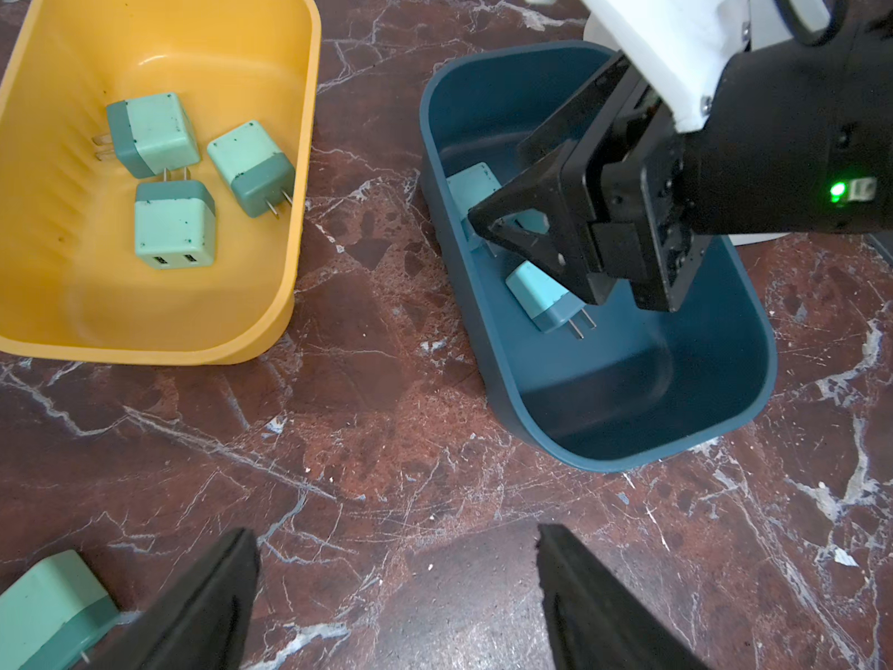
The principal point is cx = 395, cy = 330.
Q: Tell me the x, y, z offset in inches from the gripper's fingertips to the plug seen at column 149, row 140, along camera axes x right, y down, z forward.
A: -6.2, -6.5, 5.8
